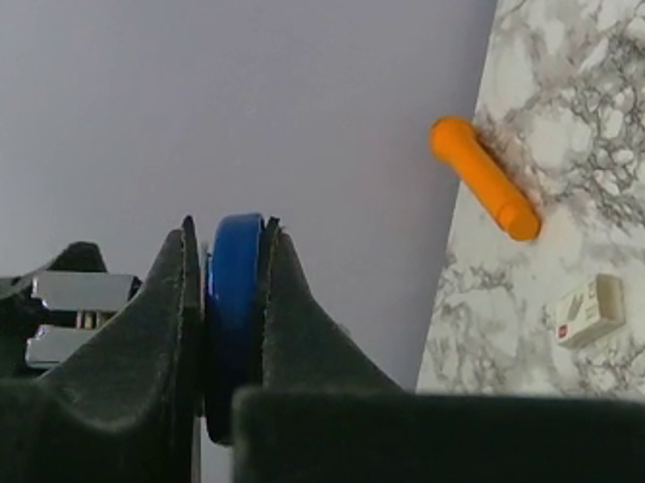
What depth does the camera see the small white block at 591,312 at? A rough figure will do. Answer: The camera is 0.47 m from the small white block at 591,312.
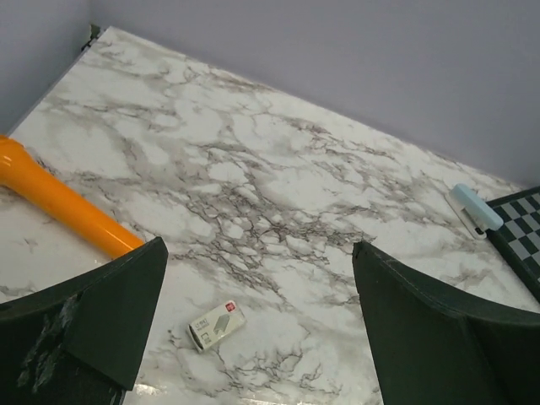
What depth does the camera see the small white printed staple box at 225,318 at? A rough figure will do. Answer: The camera is 0.35 m from the small white printed staple box at 225,318.
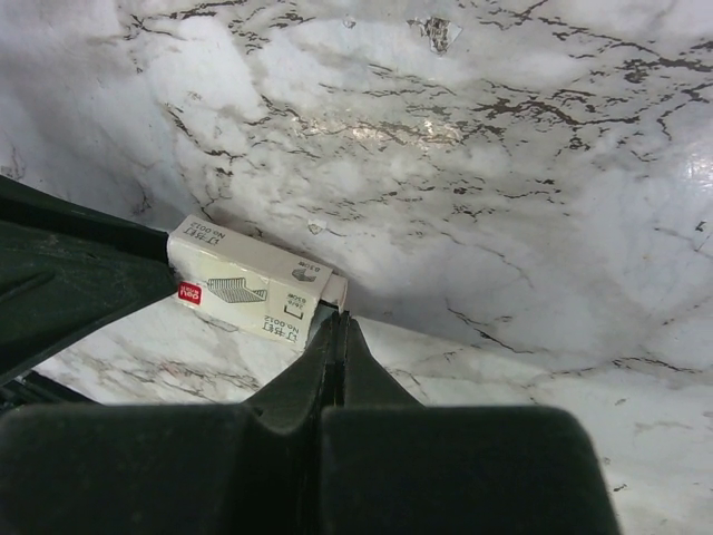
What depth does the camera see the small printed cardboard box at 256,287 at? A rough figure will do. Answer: The camera is 0.15 m from the small printed cardboard box at 256,287.
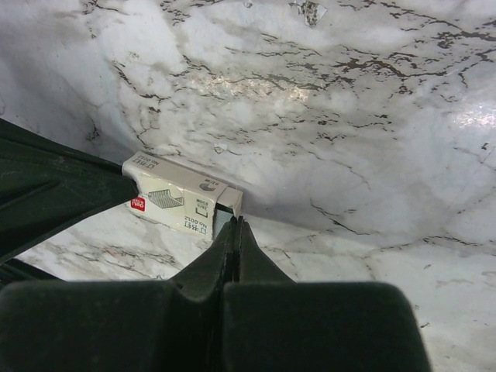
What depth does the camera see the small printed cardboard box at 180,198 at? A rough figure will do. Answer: The camera is 0.15 m from the small printed cardboard box at 180,198.
